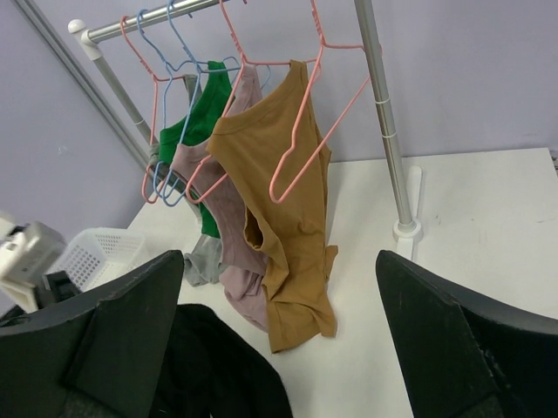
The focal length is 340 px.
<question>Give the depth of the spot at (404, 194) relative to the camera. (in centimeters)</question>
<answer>62.2</answer>
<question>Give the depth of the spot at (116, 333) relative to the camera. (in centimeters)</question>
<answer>9.0</answer>
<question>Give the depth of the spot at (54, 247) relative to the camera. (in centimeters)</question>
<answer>27.2</answer>
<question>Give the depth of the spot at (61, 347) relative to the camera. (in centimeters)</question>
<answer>6.8</answer>
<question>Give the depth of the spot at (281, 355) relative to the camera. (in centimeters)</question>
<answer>61.5</answer>
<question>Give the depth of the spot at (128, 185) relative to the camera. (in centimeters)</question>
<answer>111.8</answer>
